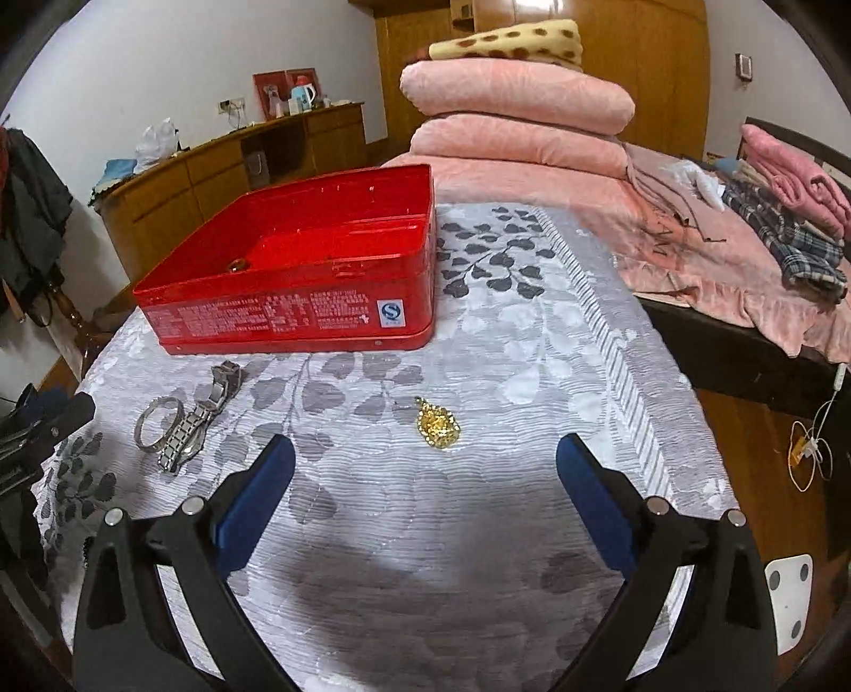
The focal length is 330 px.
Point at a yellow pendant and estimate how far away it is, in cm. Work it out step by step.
Location: (439, 426)
Opposite edges: (417, 418), (459, 436)
Size in pixels = √((459 − 417)² + (436 − 418)²) = 46 px
Physical size ≈ 2.4 cm
Distance from the camera = focal length × physical size / size in pixels = 330 × 2.4 / 46 = 17.2 cm
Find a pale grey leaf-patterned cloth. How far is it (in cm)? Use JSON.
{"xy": [403, 566], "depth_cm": 11.7}
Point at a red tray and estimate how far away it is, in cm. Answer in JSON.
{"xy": [302, 246], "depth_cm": 34.6}
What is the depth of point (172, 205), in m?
1.09
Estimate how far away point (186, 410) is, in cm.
18.3
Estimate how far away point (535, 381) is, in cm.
18.5
